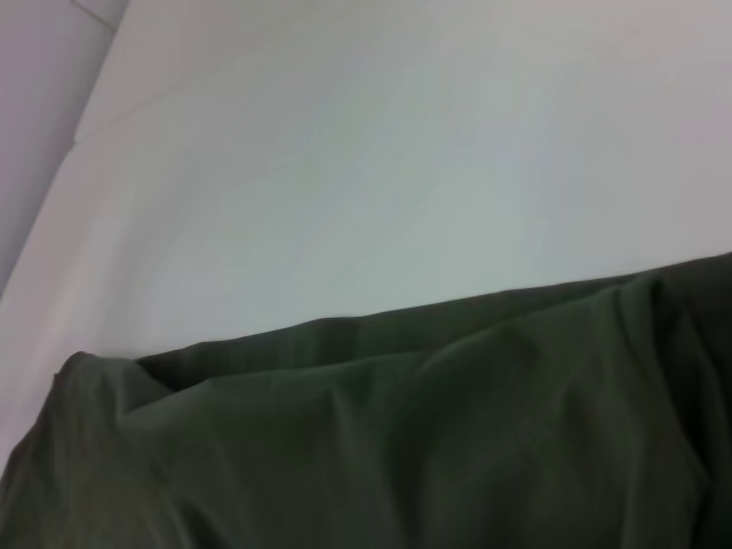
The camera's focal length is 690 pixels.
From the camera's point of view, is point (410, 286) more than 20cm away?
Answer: yes
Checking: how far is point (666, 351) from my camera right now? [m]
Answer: 0.212m
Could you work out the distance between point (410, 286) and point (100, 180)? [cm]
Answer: 52.2cm
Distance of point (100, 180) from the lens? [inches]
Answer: 28.9in
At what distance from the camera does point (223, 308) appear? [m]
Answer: 0.439m
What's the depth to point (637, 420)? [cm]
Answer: 20.6cm
